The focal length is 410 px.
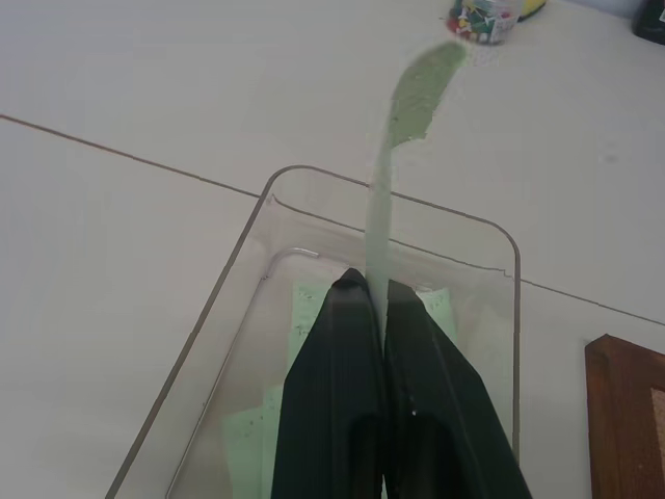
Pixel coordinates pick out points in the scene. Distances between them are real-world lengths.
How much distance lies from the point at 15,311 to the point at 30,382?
37 millimetres

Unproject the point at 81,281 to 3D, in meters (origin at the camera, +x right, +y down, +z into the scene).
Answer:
(-0.123, 0.013, 0.198)

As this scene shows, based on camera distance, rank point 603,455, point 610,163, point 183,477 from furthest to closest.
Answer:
point 610,163 → point 603,455 → point 183,477

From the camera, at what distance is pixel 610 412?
0.183 metres

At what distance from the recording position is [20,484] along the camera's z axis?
0.148 meters

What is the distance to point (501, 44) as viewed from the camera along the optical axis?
398mm

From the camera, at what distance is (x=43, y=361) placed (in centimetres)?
17.4

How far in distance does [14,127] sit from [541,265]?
332 mm

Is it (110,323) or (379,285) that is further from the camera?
(110,323)

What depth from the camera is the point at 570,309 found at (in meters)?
0.226

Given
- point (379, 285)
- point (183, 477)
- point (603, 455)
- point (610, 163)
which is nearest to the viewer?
point (379, 285)

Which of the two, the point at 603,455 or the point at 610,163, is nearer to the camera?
the point at 603,455

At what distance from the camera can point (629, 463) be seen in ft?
0.560

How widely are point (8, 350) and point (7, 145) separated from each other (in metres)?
0.137

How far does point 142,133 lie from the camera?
0.261m

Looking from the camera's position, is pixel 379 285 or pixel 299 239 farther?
pixel 299 239

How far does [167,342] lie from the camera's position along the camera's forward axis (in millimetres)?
184

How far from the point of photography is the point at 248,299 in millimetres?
202

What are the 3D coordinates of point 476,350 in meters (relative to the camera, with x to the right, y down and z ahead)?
(0.071, 0.048, 0.202)

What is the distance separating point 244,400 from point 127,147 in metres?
0.176

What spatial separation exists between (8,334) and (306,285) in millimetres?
135

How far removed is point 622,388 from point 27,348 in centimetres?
27.0

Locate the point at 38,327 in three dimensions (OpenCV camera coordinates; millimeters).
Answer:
(-133, 33, 182)
